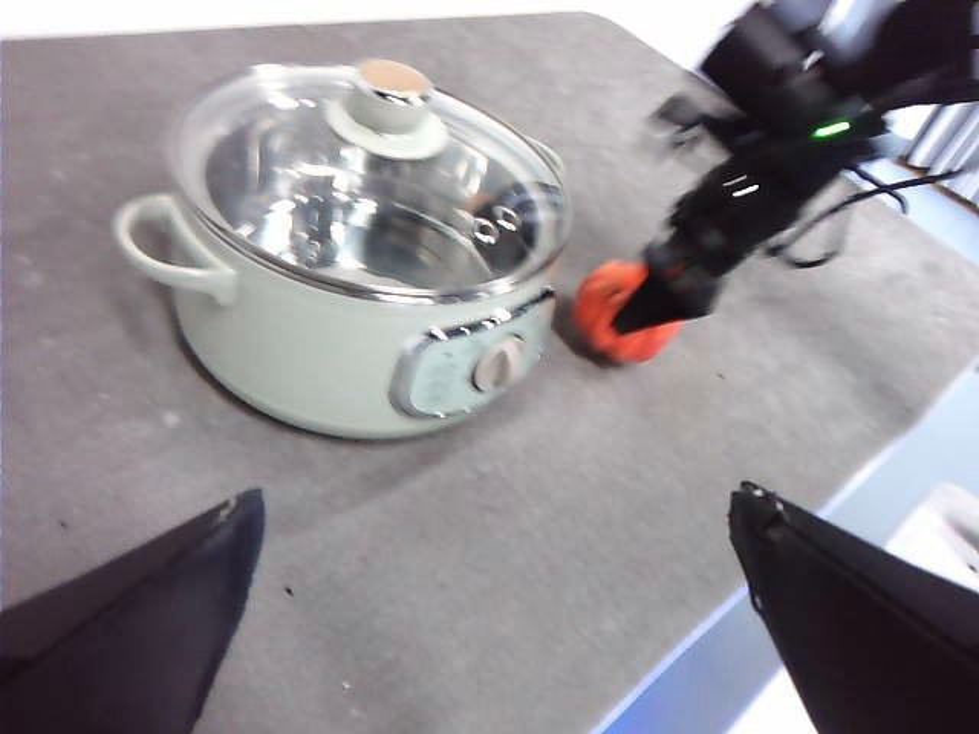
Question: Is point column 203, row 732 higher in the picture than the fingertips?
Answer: no

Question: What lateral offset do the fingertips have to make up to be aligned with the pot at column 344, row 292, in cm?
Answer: left 7.7

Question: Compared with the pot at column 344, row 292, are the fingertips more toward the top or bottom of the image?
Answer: bottom

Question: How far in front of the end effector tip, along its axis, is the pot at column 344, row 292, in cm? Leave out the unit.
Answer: 22.2

